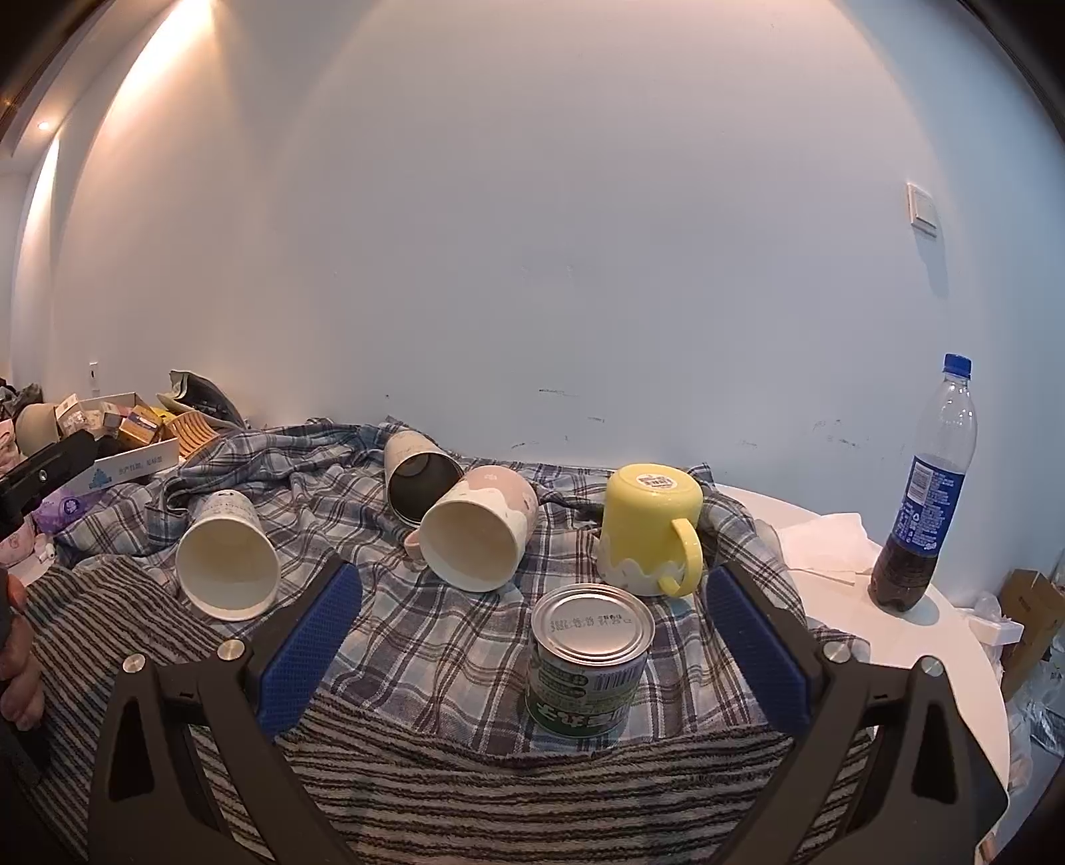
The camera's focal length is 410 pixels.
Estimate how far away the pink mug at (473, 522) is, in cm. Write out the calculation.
Real size ≈ 7.5 cm
Edges: (441, 498), (521, 558)
Size in the image = sqrt((521 - 441)^2 + (558 - 498)^2) = 100 px
Distance = focal length * real size / size in the image = 410 * 7.5 / 100 = 30.8 cm
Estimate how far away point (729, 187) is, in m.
0.47
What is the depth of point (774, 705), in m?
0.06
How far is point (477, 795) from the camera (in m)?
0.12
